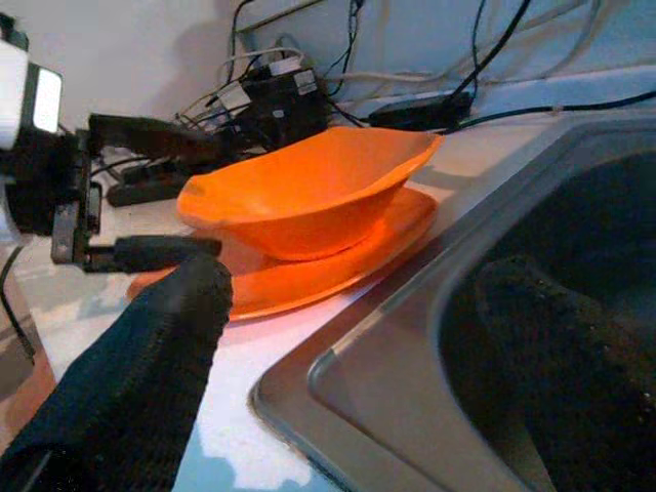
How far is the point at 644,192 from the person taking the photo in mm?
341

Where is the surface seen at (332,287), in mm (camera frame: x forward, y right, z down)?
(240, 2, 28)

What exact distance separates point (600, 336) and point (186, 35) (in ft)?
2.81

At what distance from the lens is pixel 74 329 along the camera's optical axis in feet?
1.04

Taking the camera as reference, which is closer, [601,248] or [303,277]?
[303,277]

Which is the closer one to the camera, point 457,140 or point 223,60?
point 457,140

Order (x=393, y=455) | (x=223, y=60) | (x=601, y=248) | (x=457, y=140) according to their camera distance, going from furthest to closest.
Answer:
(x=223, y=60) → (x=457, y=140) → (x=601, y=248) → (x=393, y=455)

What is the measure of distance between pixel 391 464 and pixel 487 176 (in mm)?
285

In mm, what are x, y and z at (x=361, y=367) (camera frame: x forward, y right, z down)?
(196, 15, 61)

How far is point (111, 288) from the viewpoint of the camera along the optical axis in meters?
0.37

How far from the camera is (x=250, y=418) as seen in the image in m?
0.19

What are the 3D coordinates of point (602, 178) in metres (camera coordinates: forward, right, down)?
(0.338, 0.227, -0.051)

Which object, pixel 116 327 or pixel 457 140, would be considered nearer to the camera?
pixel 116 327

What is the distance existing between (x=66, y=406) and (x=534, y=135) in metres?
0.46

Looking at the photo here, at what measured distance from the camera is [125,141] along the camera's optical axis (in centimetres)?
23.9

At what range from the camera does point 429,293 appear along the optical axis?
235 millimetres

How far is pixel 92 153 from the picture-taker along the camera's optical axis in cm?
23.3

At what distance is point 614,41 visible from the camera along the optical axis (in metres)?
0.41

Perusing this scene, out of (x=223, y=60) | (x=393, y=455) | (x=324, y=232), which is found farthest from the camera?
(x=223, y=60)

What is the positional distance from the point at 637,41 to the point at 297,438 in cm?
47.6

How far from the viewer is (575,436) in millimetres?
68

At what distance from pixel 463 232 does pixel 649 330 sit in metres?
0.22

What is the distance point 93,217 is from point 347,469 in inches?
7.78
